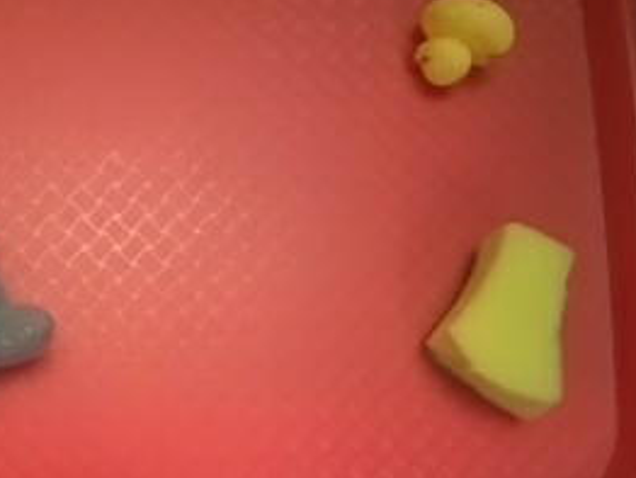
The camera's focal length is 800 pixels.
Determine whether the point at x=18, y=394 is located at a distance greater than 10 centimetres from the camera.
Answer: yes
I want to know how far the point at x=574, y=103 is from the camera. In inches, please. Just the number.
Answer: 13.7
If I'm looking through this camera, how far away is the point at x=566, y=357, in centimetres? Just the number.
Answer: 32.2
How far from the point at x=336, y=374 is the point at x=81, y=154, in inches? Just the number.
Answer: 4.8
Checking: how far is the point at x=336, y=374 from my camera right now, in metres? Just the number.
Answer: 0.296
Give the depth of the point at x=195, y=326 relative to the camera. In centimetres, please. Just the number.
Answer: 28.6
